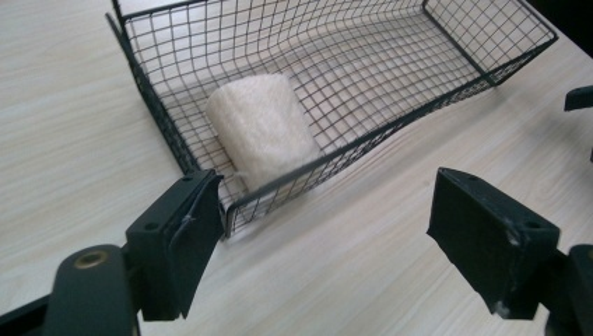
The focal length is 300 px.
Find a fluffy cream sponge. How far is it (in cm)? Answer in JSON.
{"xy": [253, 114], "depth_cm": 19.5}
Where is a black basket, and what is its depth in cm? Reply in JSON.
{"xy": [382, 59], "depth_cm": 33.9}
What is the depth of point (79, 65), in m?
0.251
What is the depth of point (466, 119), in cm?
33.1
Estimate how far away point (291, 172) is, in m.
0.169
